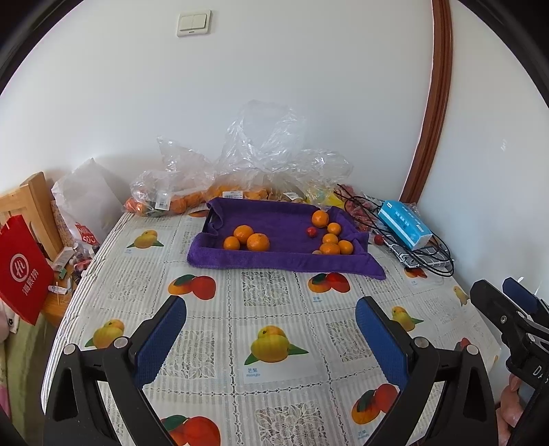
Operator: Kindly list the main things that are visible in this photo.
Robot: Tablecloth, purple tray-like item, round fruits, plastic bags, cables, blue and white package, wall switch, black gripper
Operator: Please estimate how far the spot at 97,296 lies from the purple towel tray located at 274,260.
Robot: I'd say 33.6 cm.
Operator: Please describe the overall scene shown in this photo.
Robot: A table covered with a fruit-print cloth stands against a plain white wall, with black gripper parts visible at the lower edge and right side of the view. A purple tray-like item holding orange and red round fruits lies toward the back of the table. Clear plastic bags with orange items, dark cables and a blue and white package are also present.
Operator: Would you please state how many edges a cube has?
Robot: A cube has twelve edges.
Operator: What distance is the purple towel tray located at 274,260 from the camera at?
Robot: Estimated at 37.8 cm.
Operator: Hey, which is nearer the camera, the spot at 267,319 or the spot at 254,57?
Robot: Going with the spot at 267,319.
